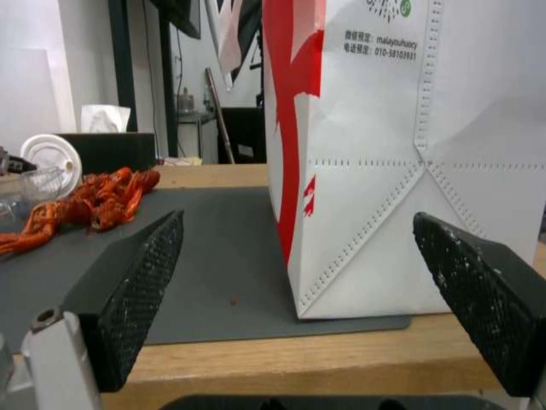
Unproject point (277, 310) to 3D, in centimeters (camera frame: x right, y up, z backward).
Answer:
(0.2, -6.6, -23.3)

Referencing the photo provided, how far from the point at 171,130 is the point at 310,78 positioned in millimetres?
1373

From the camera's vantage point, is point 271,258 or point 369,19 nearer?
point 369,19

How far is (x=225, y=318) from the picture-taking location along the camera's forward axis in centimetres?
22.3

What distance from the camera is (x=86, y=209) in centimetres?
38.9

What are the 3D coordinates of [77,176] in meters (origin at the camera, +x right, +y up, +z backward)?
(-0.365, 0.043, -0.501)

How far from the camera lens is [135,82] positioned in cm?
103.5

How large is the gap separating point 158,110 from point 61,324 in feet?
4.474

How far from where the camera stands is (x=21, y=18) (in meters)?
0.704

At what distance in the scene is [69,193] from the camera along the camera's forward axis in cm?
48.8

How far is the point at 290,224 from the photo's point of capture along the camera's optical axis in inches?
9.31

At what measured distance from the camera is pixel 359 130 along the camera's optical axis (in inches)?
7.51

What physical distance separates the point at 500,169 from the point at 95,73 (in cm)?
102.1

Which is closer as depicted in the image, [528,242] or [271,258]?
[528,242]

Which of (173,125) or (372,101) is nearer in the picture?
(372,101)

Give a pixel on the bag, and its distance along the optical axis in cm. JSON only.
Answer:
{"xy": [398, 159], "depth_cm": 19.9}

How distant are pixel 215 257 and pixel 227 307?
85 millimetres

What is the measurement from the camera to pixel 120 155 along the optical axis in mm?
703
